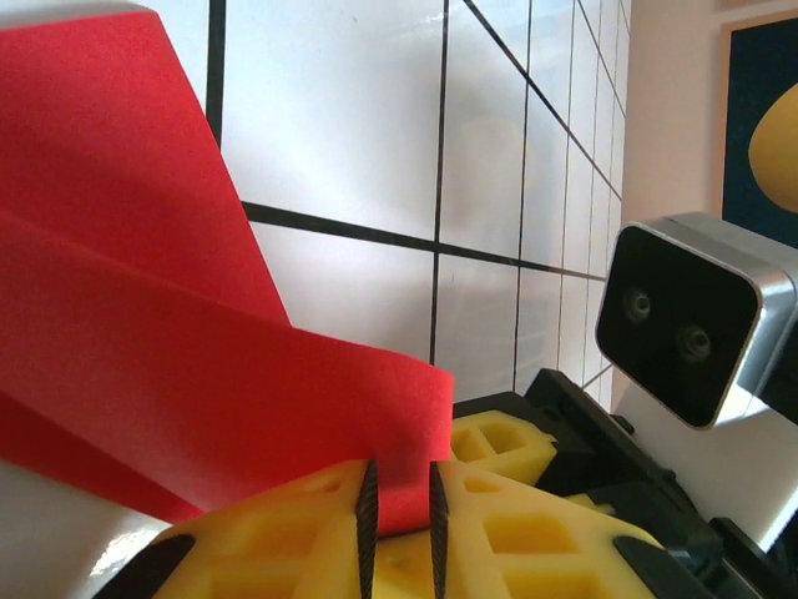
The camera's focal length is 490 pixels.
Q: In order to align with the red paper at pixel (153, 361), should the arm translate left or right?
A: Left.
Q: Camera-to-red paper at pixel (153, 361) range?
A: 8.1 centimeters.
